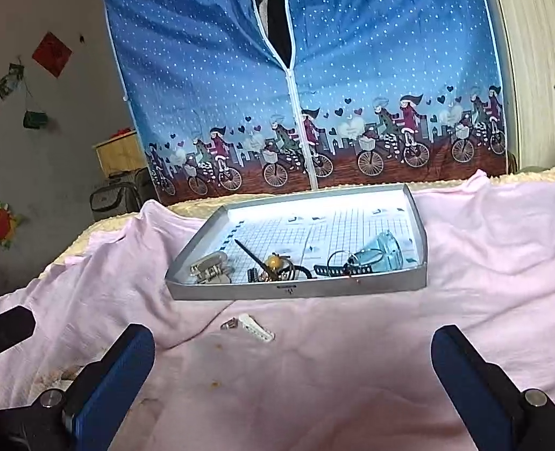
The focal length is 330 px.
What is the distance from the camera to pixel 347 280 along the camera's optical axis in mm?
361

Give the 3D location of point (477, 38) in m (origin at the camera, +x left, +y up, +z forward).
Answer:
(-0.685, 0.662, 0.862)

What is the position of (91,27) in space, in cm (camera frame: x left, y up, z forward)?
(171.9, 181.0, 226.5)

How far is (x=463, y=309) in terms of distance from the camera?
0.938 ft

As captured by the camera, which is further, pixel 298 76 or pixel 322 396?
pixel 298 76

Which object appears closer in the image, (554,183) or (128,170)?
(554,183)

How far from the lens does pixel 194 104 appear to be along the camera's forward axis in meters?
1.244

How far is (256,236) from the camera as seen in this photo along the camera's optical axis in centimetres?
55.3

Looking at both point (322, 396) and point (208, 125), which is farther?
point (208, 125)

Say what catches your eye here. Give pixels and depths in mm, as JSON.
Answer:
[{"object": "white hair clip", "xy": [254, 328], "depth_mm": 352}, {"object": "black hair stick", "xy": [259, 262], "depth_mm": 452}, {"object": "pale blue clip", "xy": [379, 253], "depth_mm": 381}, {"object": "grey tray", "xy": [374, 283], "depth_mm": 354}]

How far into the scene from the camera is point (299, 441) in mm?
193

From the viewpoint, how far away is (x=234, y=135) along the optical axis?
1.252 m

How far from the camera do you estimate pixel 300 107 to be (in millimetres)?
1132

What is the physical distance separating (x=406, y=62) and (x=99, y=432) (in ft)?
3.870

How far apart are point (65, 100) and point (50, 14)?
834 mm

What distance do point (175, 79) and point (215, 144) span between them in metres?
0.331

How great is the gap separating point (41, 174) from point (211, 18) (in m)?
1.730

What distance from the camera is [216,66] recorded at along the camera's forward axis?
115.8 centimetres
